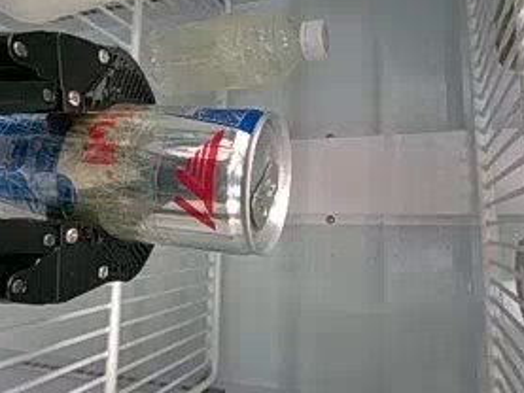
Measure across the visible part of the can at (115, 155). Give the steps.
Physical span ≈ 4.5 cm
Edge pixels: (112, 234), (118, 106)
Span in pixels = √((118 - 112)² + (234 - 106)²) = 128 px
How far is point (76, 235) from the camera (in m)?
0.127
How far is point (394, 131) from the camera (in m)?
0.449
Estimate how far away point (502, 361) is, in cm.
36.2
